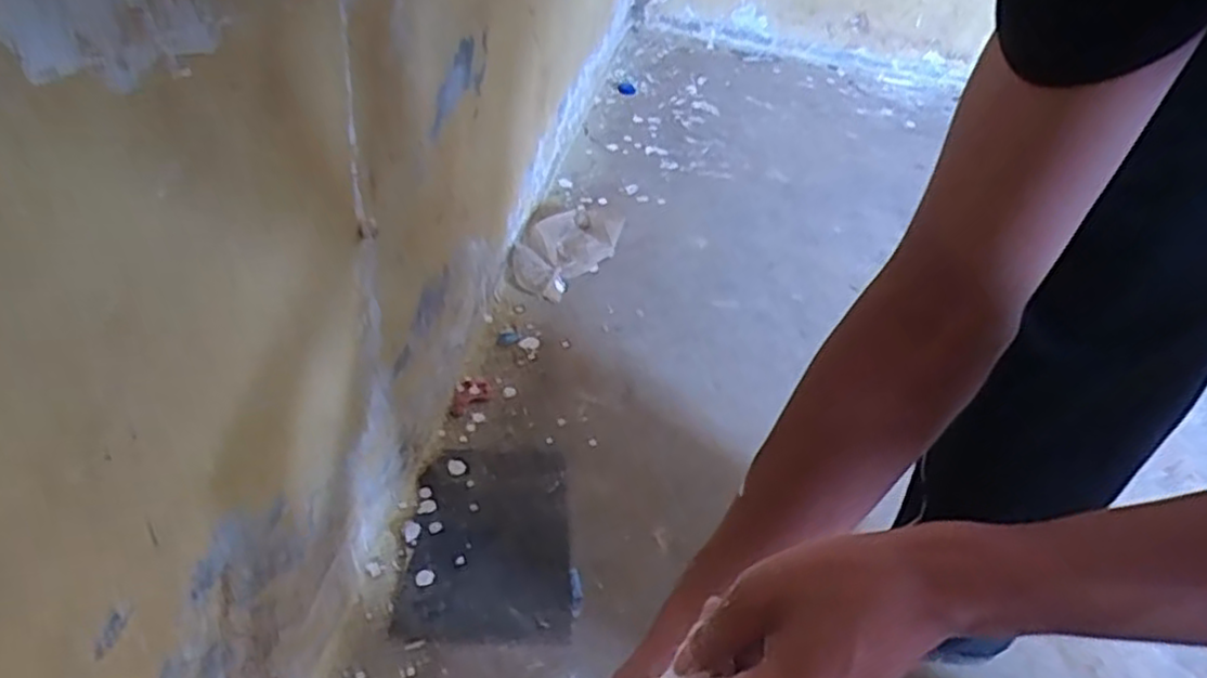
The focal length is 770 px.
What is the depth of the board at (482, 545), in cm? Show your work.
Edge pixels: (482, 450), (482, 643)
True size ≈ 20.0 cm
Apparent size = 643 - 450 = 193 px
Distance from the camera = focal length × true size / apparent size = 770 × 20.0 / 193 = 79.8 cm
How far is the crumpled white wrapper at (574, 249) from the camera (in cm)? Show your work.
Edge pixels: (517, 287), (609, 210)
True size ≈ 18.5 cm
Apparent size = √((609 - 517)² + (287 - 210)²) = 120 px
Distance from the camera = focal length × true size / apparent size = 770 × 18.5 / 120 = 118.7 cm
